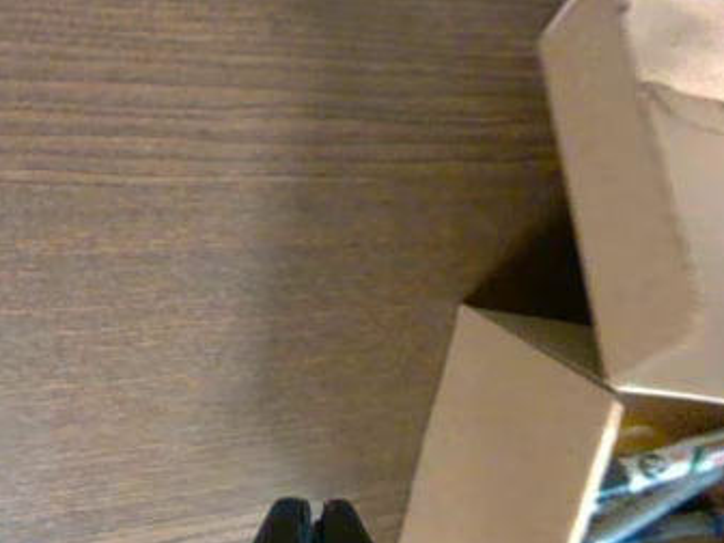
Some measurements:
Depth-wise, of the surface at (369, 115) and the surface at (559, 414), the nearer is the surface at (559, 414).
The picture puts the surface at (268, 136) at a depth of 26.0 cm.
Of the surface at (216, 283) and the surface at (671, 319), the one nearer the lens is the surface at (671, 319).
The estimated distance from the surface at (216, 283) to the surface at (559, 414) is 13.2 cm.
